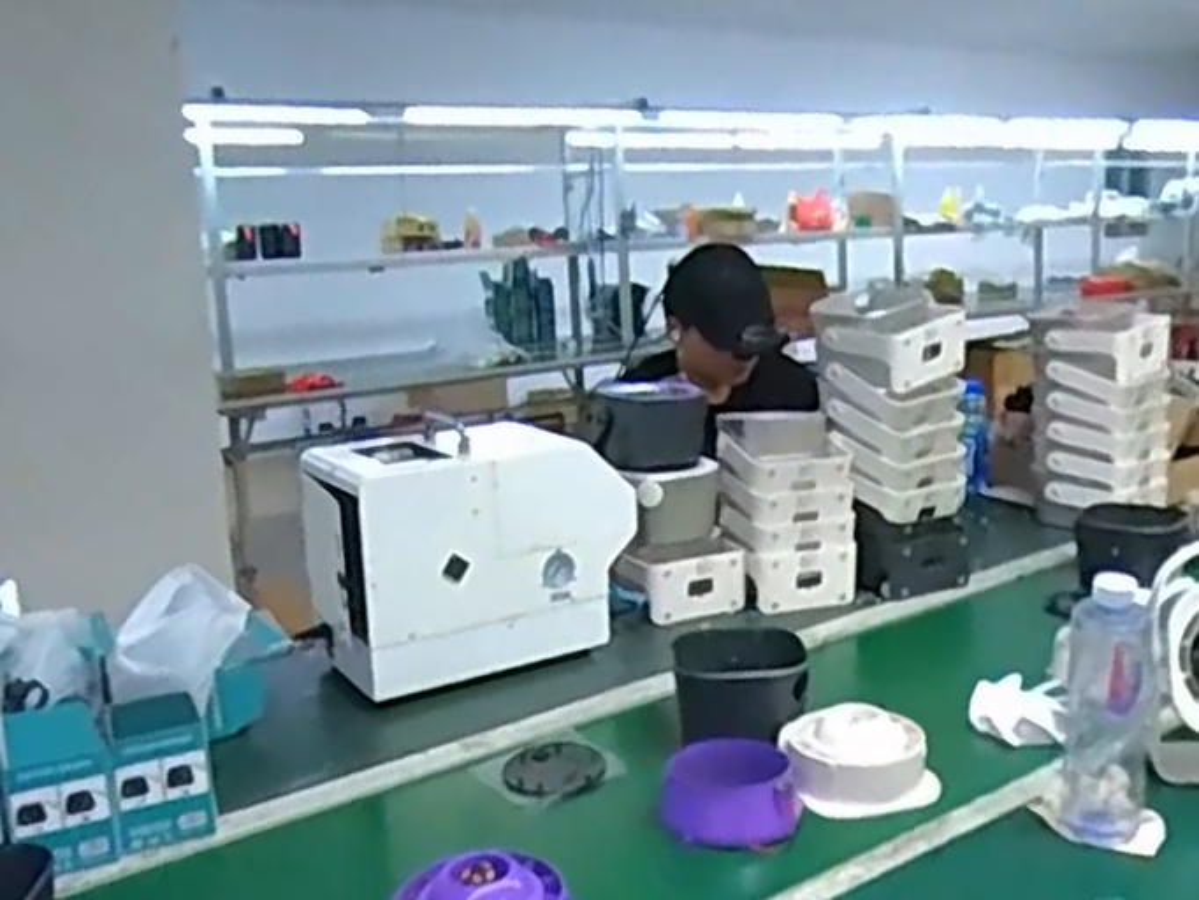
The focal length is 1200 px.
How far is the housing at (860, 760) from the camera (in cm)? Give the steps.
Endpoints: (776, 743), (927, 743)
Real span ≈ 14.6 cm
Span in the image = 927 - 776 = 151 px
Distance = focal length * real span / span in the image = 1200 * 14.6 / 151 = 116.0 cm
